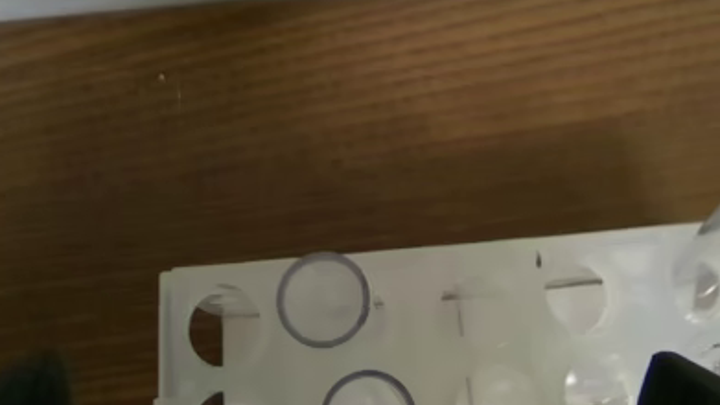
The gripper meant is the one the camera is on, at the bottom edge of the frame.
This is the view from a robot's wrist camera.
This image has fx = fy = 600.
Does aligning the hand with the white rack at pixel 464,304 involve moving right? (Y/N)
Y
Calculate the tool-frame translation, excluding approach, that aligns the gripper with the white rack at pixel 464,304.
right: 0.026m; down: 0.020m
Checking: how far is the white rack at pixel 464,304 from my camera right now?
approximately 0.147m
